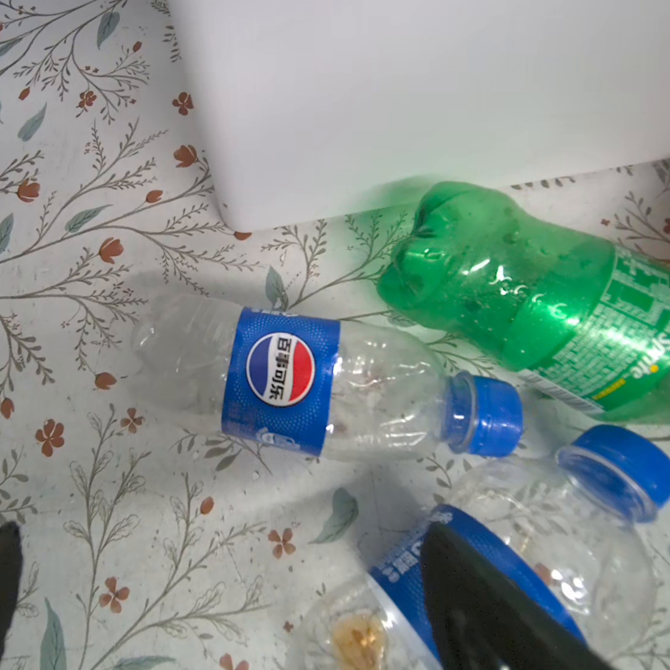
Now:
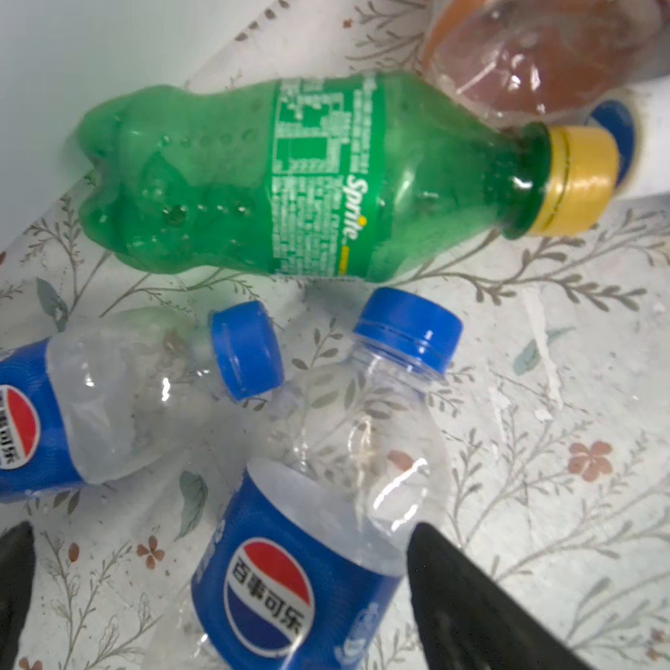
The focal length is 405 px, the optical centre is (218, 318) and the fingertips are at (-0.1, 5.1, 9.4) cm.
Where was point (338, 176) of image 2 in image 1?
[653, 328]
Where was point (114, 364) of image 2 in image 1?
[390, 370]
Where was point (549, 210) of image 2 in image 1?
out of view
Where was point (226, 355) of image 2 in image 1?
[485, 412]
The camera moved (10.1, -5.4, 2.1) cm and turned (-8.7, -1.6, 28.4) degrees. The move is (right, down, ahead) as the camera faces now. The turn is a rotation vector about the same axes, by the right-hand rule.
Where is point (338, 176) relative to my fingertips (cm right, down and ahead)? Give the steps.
Match in image 1: (653, 328)
Lens distortion: small
Corrected for the turn = (653, 328) rotated by (8.7, 1.6, -28.4) degrees = (633, 39)
Parallax in x = 633 - 338 = 295 px
Pixels from centre = 633 - 218 = 415 px
Depth = (focal length * move right - pixels from centre * move ahead) / parallax = (405 * 10.1 - 415 * 2.1) / 295 = (4090.5 - 871.5) / 295 = 3219 / 295 = 10.9 cm
Right of the camera ~ 3.2 cm
Down from the camera ~ -3.6 cm
Offset = (right, down, depth) - fingertips = (3.2, -3.6, 10.9) - (-0.1, 5.1, 9.4) = (3.3, -8.7, 1.5) cm
Is that point where the fingertips would close? no
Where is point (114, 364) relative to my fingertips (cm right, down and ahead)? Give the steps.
Match in image 1: (390, 370)
Lens distortion: small
Corrected for the turn = (390, 370) rotated by (8.7, 1.6, -28.4) degrees = (394, 218)
Parallax in x = 394 - 114 = 280 px
Pixels from centre = 394 - 218 = 176 px
Depth = (focal length * move right - pixels from centre * move ahead) / parallax = (405 * 10.1 - 176 * 2.1) / 280 = (4090.5 - 369.6) / 280 = 3720.9 / 280 = 13.3 cm
Right of the camera = (x - centre x) * depth / focal length = (114 - 218) * 13.3 / 405 = -3.4 cm
Down from the camera = (y - centre y) * depth / focal length = (364 - 318) * 13.3 / 405 = 1.5 cm
Offset = (right, down, depth) - fingertips = (-3.4, 1.5, 13.3) - (-0.1, 5.1, 9.4) = (-3.3, -3.6, 3.9) cm
Is that point where the fingertips would close? no
